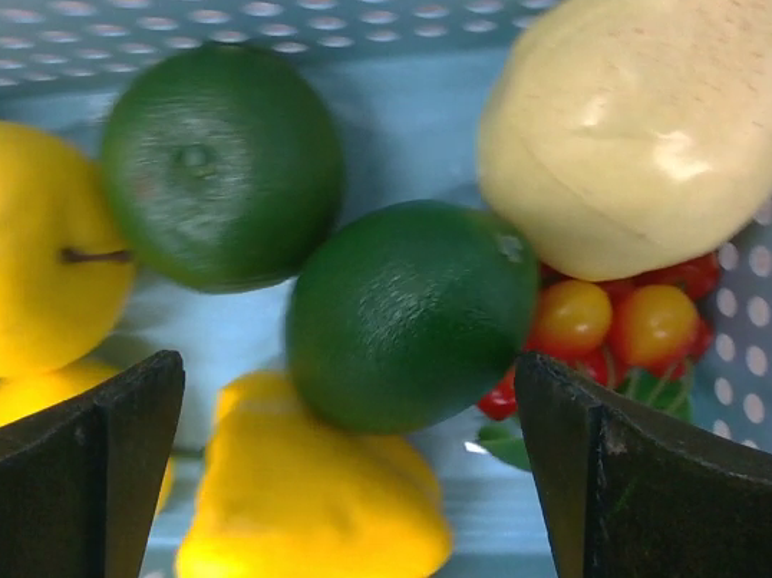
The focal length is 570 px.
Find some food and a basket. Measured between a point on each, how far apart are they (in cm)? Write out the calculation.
Food: at (223, 152), depth ≈ 15.1 cm
Basket: at (402, 38), depth ≈ 17.1 cm
Difference in the image plane ≈ 6.4 cm
Depth difference = 17.1 - 15.1 = 2.0 cm
Total distance = sqrt(difference in the image plane^2 + depth difference^2) = sqrt(6.4^2 + 2.0^2) = 6.7 cm
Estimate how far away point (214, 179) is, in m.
0.152
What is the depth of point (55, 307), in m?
0.165
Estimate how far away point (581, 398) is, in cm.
10.8
